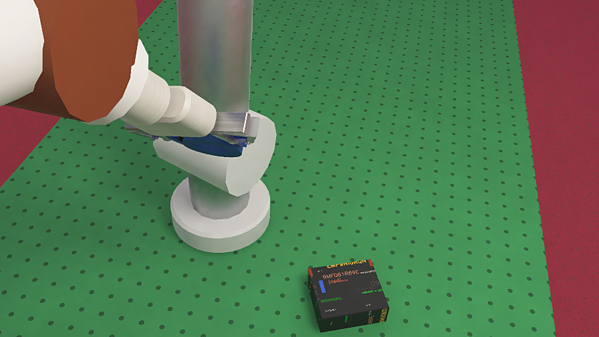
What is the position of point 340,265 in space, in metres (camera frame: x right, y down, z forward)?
(0.047, 0.111, 0.656)

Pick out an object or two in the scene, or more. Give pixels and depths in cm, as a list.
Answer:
- box [346, 295]: 62.5 cm

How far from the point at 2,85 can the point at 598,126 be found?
2334 mm

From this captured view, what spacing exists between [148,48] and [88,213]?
1.333 ft

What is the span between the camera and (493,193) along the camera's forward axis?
792 mm

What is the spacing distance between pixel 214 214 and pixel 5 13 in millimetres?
453

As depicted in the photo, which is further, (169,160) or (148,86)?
(169,160)

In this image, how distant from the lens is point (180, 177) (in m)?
0.792

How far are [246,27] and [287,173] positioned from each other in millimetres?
295

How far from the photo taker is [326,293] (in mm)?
627

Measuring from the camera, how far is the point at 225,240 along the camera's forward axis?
0.678m

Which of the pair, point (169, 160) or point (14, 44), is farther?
point (169, 160)

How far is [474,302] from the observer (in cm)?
65.9

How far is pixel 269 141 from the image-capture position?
2.149ft

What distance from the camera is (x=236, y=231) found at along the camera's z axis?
679 millimetres

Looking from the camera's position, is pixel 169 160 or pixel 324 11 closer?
pixel 169 160

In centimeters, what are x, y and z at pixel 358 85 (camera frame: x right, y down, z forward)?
(10.1, -14.2, 97.4)

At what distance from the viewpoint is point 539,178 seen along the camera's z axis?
1.965 meters
